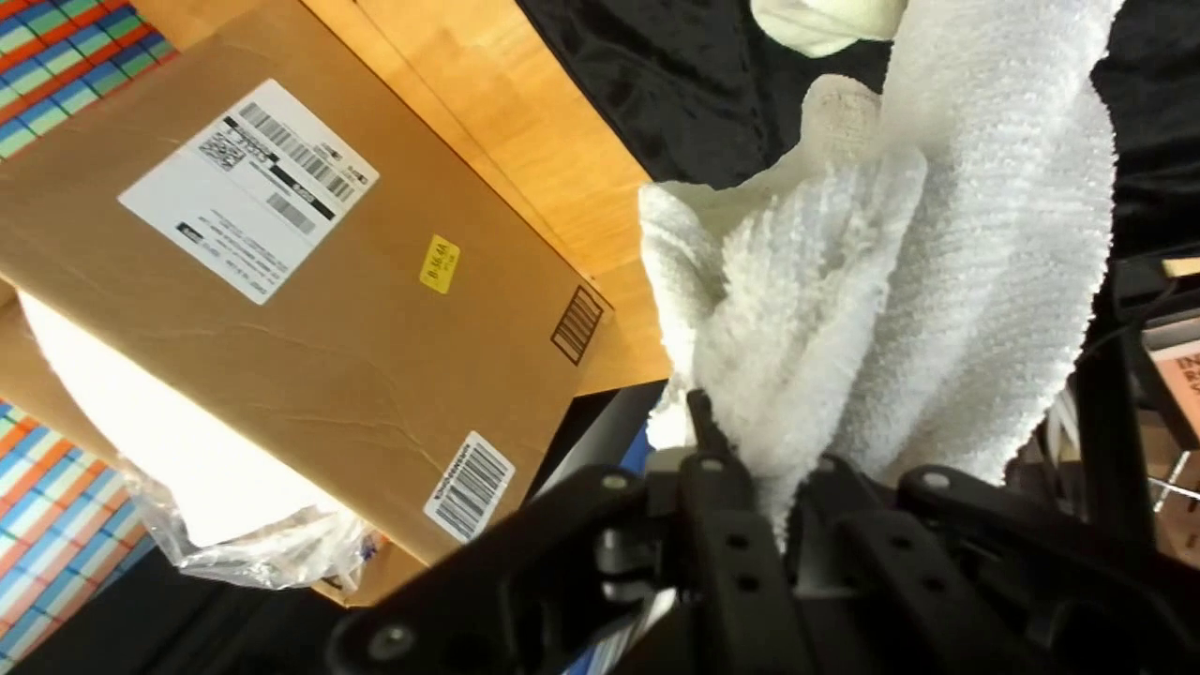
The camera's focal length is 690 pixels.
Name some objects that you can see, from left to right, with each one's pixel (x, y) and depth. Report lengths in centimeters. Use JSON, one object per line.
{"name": "colorful striped cloth", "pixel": [58, 58], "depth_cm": 80.4}
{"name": "colorful striped cloth", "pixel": [69, 527], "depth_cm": 75.3}
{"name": "cardboard box", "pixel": [258, 222], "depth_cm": 47.3}
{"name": "clear plastic bag", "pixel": [313, 545], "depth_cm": 60.9}
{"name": "black cloth", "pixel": [695, 90], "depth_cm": 48.7}

